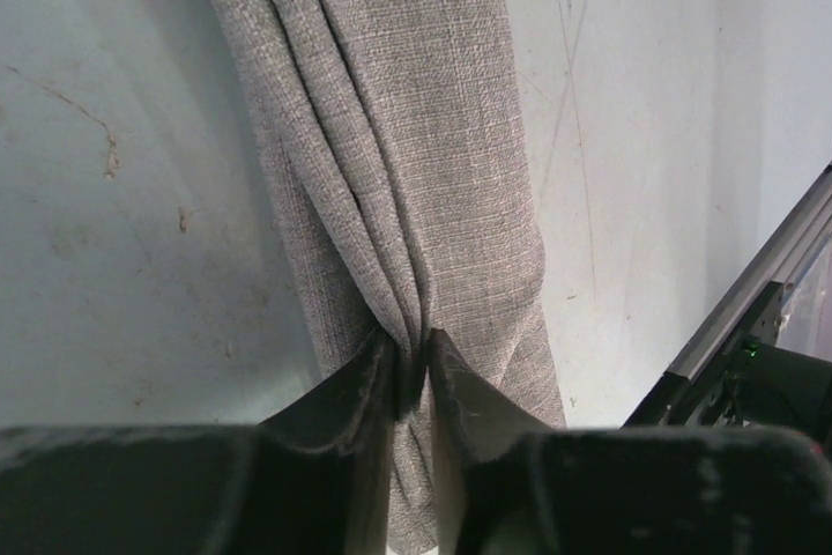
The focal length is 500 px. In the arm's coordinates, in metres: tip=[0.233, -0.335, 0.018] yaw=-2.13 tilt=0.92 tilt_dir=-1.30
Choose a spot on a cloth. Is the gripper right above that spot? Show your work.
Cloth: pixel (377, 78)
Going straight down, the gripper lands at: (388, 329)
Offset right in the image ≈ -0.012 m
Offset up in the image ≈ 0.072 m
Image right, in the arm's axes = (cos(yaw), sin(yaw)) = (cos(-2.13), sin(-2.13)) = (-0.531, -0.848)
Image up, in the arm's axes = (-sin(yaw), cos(yaw)) = (0.848, -0.531)
Move = offset right × image right + offset up × image up = -0.012 × (-0.531, -0.848) + 0.072 × (0.848, -0.531) = (0.067, -0.028) m
New position = tip + move = (0.233, -0.335) + (0.067, -0.028) = (0.300, -0.363) m
Distance to move = √(0.067² + (-0.028)²) = 0.073 m
Lined up (within 0.02 m)? 0.073 ≥ 0.02, so no
